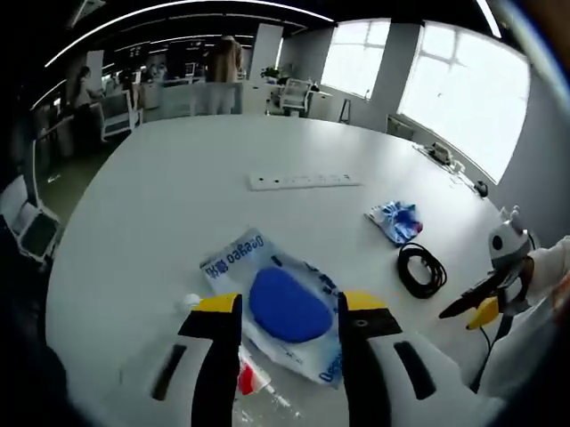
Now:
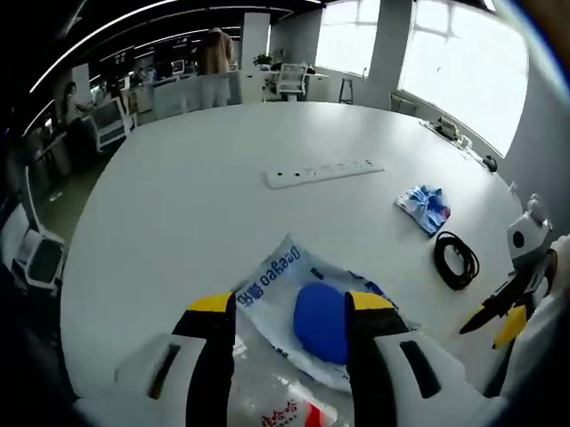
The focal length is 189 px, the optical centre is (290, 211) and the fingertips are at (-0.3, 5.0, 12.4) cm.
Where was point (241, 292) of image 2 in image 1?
[210, 265]
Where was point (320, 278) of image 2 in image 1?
[278, 265]
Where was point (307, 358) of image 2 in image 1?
[256, 329]
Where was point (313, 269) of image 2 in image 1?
[274, 257]
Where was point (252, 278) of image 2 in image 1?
[220, 255]
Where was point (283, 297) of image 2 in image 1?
[245, 276]
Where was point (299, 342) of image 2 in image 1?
[252, 315]
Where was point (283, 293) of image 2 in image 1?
[246, 272]
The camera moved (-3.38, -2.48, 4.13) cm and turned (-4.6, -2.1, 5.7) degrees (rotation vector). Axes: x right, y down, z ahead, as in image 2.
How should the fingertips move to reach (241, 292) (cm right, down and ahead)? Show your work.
Same point in image 1: (210, 265)
Lens distortion: small
Without the rotation = (210, 265) rotated by (4.6, 2.1, -5.7) degrees = (224, 255)
Disparity in y = 255 − 292 = -37 px
Pixels from centre = 255 − 211 = 44 px
Depth = (focal length × move down − pixels from centre × move ahead) ÷ disparity = (189 × (-2.48) − 44 × 4.13) ÷ (-37) = (-468.72 − 181.72) ÷ (-37) = -650.44 ÷ (-37) = 17.6 cm
Right of the camera ≈ -5.0 cm
Down from the camera ≈ 8.3 cm
From the fingertips = (right, down, depth) − fingertips = (-5.0, 8.3, 17.6) − (-0.3, 5.0, 12.4) = (-4.7, 3.3, 5.2) cm
Between the fingers? no
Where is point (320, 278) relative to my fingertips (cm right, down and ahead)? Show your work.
Same point in image 1: (278, 265)
Lens distortion: too large to triangulate
Depth ≈ 20.6 cm
Right of the camera ≈ 3.5 cm
Down from the camera ≈ 7.8 cm
From the fingertips = (right, down, depth) − fingertips = (3.5, 7.8, 20.6) − (-0.3, 5.0, 12.4) = (3.8, 2.8, 8.2) cm
Between the fingers? no
